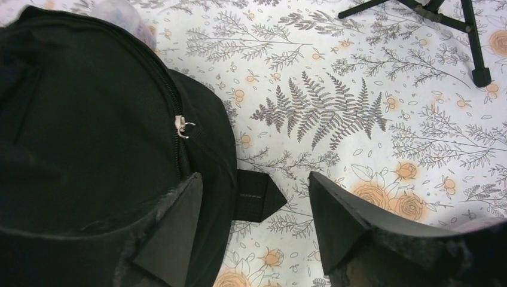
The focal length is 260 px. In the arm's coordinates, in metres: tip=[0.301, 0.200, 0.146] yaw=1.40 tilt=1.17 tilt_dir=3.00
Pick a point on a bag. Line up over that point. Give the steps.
Bag: pixel (116, 134)
Where the gripper would land: (266, 199)
Offset right in the image ≈ -0.113 m
Offset up in the image ≈ 0.042 m
Image right, in the arm's axes = (cos(yaw), sin(yaw)) = (cos(1.40), sin(1.40)) = (0.170, 0.985)
Image up, in the arm's axes = (-sin(yaw), cos(yaw)) = (-0.985, 0.170)
Move = offset right × image right + offset up × image up = -0.113 × (0.170, 0.985) + 0.042 × (-0.985, 0.170) = (-0.061, -0.104) m
New position = tip + move = (0.301, 0.200) + (-0.061, -0.104) = (0.240, 0.096) m
Distance to move = √((-0.061)² + (-0.104)²) = 0.121 m
Lined up already (within 0.02 m)? 0.121 ≥ 0.02, so no
